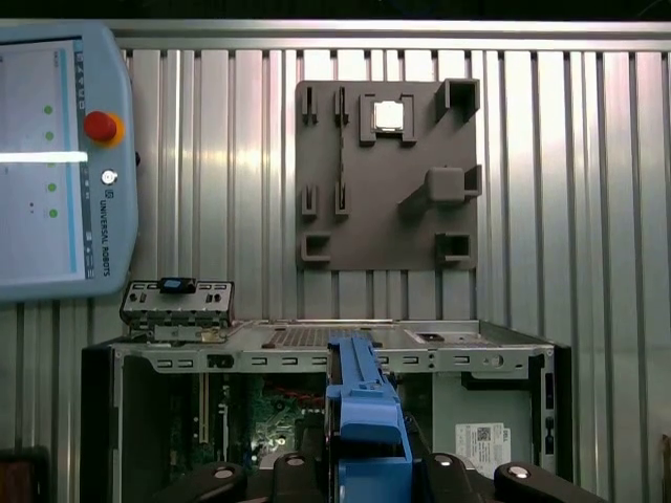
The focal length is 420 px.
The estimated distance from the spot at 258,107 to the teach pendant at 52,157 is 226 millimetres.
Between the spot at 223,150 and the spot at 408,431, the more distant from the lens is the spot at 223,150.
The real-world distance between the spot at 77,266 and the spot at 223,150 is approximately 200 millimetres.
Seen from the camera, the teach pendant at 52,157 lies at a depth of 436 millimetres.
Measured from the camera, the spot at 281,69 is 481 millimetres away.
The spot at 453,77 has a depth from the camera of 485 millimetres.
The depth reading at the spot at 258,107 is 479 millimetres.
